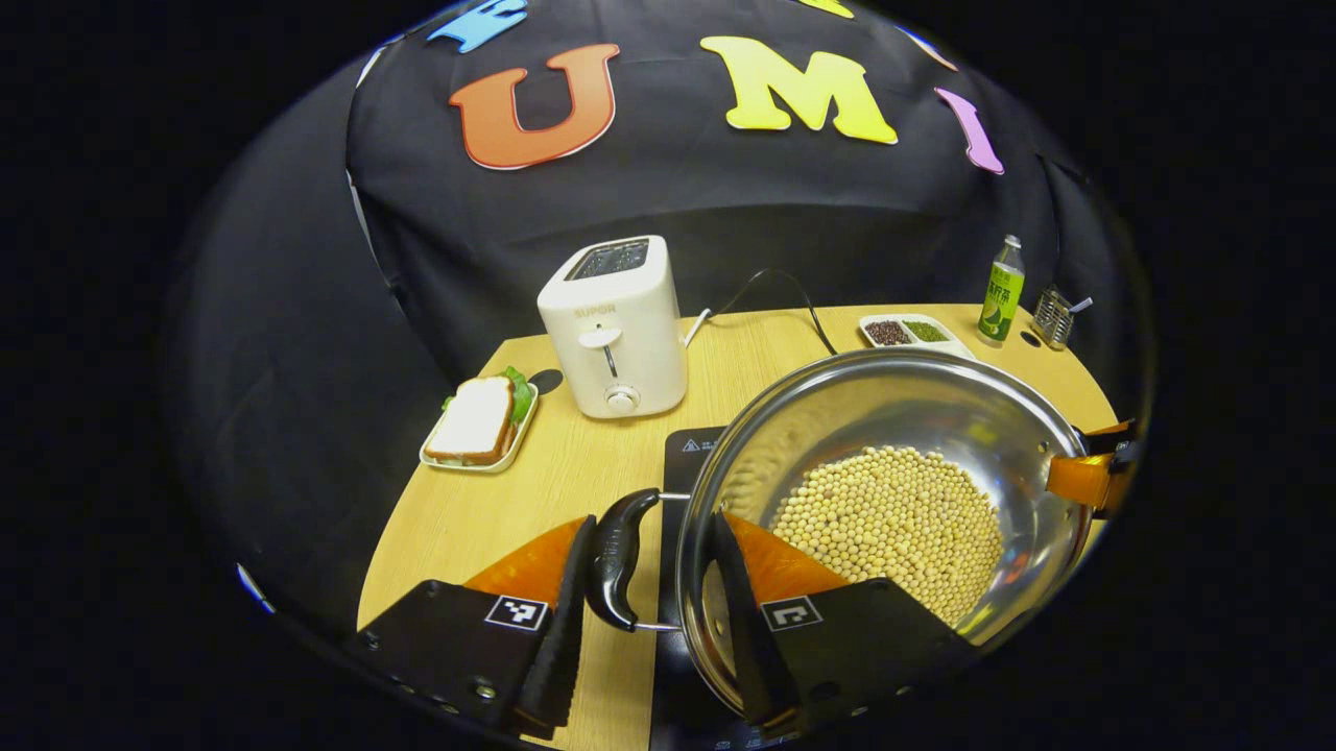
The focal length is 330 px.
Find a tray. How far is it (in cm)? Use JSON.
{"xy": [509, 454], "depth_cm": 30.3}
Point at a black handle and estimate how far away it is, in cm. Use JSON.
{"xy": [618, 570], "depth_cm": 11.2}
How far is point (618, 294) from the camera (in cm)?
26.3
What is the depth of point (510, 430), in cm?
32.3
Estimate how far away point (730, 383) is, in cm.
39.0
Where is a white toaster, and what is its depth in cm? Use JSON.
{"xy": [615, 328], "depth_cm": 28.0}
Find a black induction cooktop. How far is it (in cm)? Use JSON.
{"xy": [691, 451], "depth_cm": 24.9}
